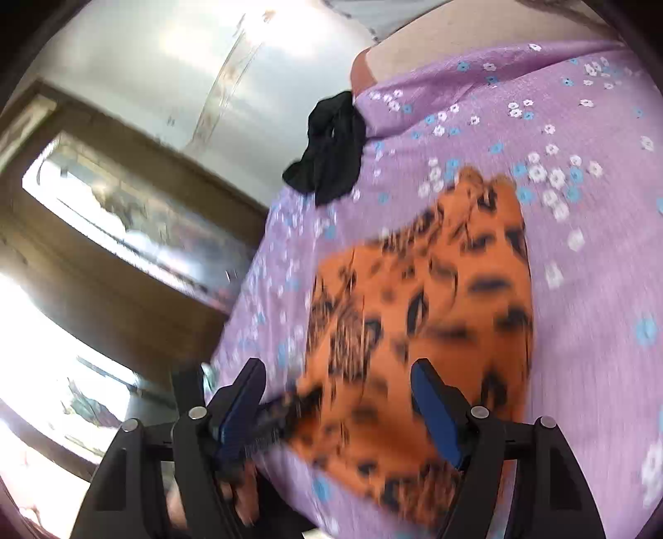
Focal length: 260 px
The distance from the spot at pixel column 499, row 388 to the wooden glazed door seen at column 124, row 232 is 48.9 inches.
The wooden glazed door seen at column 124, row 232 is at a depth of 31.2 inches.
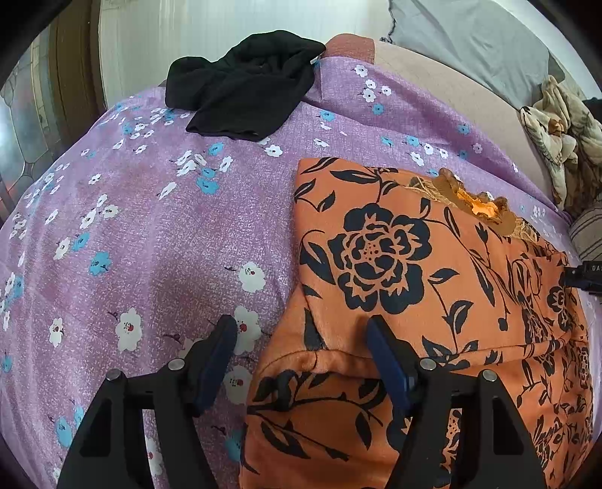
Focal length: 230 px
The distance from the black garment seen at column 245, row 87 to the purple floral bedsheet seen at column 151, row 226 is 9.8 inches.
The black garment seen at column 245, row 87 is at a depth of 10.2 inches.
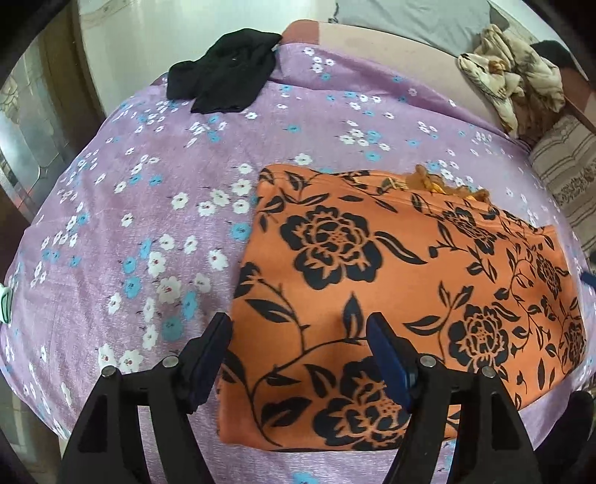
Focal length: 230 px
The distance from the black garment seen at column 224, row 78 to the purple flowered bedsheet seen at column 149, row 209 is 13.2 inches.
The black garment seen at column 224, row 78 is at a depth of 13.6 inches.
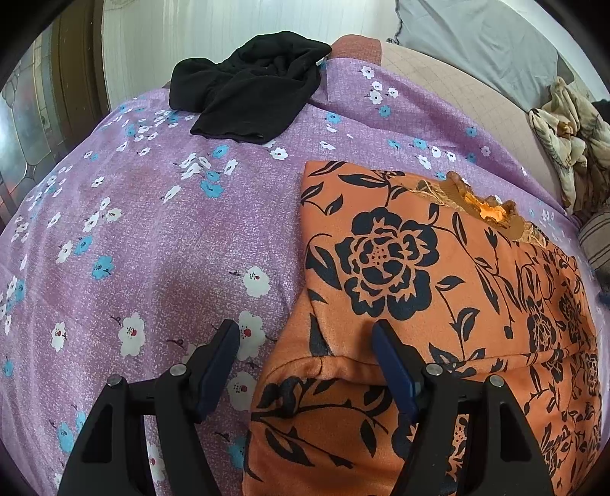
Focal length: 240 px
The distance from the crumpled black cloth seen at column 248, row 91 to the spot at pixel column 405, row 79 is 10.6 inches.
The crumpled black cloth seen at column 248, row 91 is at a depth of 10.2 inches.
